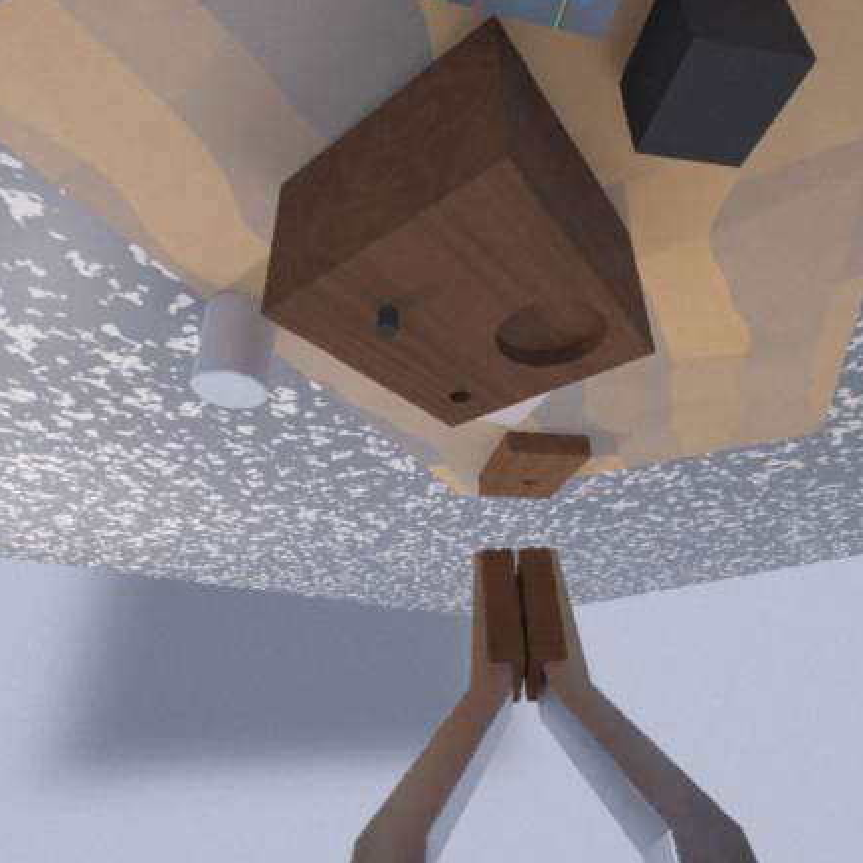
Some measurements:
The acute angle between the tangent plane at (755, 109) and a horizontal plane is 0°.
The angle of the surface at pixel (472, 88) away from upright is 0°.
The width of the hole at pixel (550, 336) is 4.1 centimeters.
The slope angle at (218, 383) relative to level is 1°.
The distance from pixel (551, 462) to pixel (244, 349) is 24.4 centimeters.
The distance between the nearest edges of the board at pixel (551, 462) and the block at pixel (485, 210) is 13.6 centimeters.
